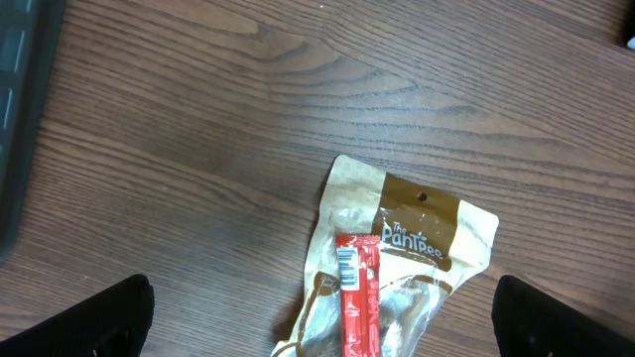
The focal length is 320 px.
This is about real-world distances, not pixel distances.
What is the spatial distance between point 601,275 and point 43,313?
50.0 cm

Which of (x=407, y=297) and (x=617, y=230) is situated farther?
(x=617, y=230)

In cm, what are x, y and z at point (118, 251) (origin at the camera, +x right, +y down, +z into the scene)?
(-16.7, 6.0, 26.7)

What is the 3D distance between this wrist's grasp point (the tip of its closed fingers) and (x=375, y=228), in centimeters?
16.0

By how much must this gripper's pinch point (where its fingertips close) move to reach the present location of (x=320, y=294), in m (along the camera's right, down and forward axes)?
(0.003, 0.062, 0.175)

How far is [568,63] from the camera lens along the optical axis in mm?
263

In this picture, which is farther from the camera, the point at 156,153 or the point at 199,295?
the point at 199,295

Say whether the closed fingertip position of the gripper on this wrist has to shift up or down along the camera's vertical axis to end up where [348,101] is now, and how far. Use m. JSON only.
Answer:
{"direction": "up", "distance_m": 0.096}

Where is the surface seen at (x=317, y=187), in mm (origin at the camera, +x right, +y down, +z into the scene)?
(-1, 7, 268)

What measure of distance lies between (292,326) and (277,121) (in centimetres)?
18.0

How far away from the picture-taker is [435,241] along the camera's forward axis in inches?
10.15

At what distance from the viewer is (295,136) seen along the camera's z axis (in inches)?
10.22

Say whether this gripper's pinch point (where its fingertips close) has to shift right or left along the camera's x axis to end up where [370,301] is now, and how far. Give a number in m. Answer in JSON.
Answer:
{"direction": "right", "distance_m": 0.041}

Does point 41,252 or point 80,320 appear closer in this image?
point 80,320

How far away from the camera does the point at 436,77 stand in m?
0.259

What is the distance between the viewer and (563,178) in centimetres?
27.9

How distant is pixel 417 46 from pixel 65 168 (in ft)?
0.968

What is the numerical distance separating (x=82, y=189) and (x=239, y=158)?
129mm

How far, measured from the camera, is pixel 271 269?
10.88 inches

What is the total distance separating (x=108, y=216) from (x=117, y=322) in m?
0.220

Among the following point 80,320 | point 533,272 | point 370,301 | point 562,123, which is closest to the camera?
point 80,320

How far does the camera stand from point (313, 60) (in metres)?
0.251

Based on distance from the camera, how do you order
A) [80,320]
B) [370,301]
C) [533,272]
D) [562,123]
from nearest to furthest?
[80,320] < [370,301] < [562,123] < [533,272]

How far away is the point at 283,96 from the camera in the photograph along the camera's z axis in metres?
0.254

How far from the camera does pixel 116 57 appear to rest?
0.794 ft

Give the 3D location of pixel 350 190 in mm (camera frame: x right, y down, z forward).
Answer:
(25, 9, 256)

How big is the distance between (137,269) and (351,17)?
270mm
